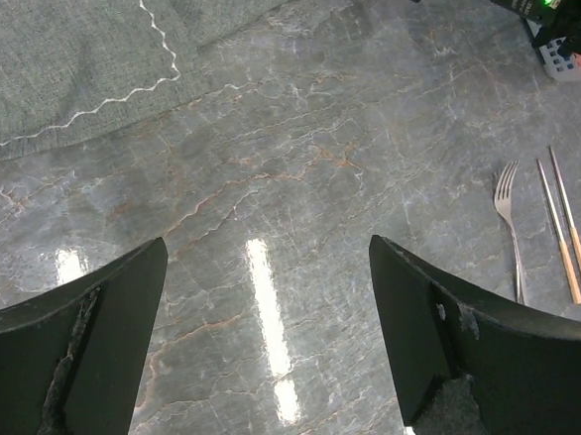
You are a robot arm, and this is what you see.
Compute the depth of the cloth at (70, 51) in camera coordinates. Tell me briefly.
Answer:
I'd say 0.296 m.
Tell me how far the end effector's fingertips are from the fork. Tell me briefly.
Answer:
0.396 m.
Should the TCP slide left or right to align with the cloth? Tell me briefly.
Answer:
Looks like left.
